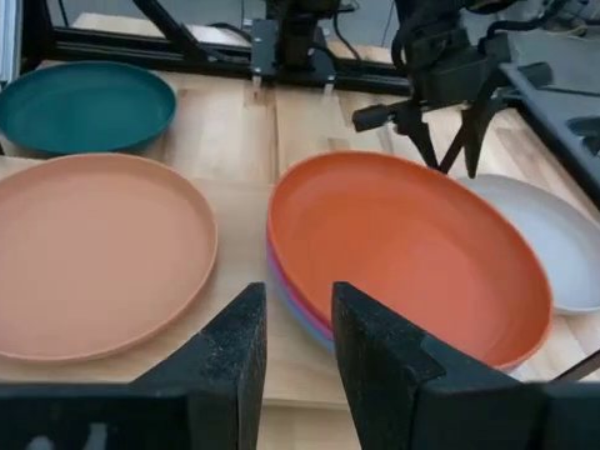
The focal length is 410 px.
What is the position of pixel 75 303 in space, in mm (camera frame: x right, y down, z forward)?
(-145, 51, 249)

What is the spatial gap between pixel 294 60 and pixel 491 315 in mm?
448

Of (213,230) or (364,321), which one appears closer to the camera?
(364,321)

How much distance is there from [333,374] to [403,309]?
0.219 ft

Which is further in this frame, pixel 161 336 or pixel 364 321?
pixel 161 336

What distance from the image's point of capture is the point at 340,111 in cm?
57.6

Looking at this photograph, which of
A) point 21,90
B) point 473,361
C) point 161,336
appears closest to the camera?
point 473,361

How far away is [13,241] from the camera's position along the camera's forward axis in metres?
0.27

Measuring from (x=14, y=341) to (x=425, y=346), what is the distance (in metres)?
0.25

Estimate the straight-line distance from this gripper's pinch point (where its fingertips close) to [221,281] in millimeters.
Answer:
185

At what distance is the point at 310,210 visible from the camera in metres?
0.31

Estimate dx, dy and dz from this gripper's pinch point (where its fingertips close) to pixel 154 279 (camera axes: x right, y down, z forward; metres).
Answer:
(-0.102, 0.018, 0.163)

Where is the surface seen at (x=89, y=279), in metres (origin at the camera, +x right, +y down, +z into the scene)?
(-0.143, 0.037, 0.262)

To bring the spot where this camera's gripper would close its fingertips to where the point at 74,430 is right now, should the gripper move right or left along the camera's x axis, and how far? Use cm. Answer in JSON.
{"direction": "left", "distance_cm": 2.1}

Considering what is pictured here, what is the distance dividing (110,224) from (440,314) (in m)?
0.25

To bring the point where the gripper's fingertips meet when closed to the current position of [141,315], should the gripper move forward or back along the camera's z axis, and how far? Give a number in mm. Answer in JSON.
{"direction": "forward", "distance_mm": 142}

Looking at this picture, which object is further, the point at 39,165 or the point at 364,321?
the point at 39,165

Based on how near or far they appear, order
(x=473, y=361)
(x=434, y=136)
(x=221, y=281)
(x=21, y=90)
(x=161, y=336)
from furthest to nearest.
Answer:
1. (x=434, y=136)
2. (x=21, y=90)
3. (x=221, y=281)
4. (x=161, y=336)
5. (x=473, y=361)

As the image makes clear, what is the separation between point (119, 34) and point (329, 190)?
48.9 centimetres

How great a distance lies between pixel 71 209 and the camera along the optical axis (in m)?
0.30

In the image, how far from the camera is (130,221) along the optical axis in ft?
0.99

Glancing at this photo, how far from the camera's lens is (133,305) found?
10.06 inches

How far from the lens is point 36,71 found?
463 millimetres

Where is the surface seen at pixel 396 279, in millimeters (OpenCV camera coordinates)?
(69, 39, 297)

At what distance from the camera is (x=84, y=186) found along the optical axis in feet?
1.03

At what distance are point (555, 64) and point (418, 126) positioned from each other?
3.35 m

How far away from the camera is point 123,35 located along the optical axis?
60.5cm
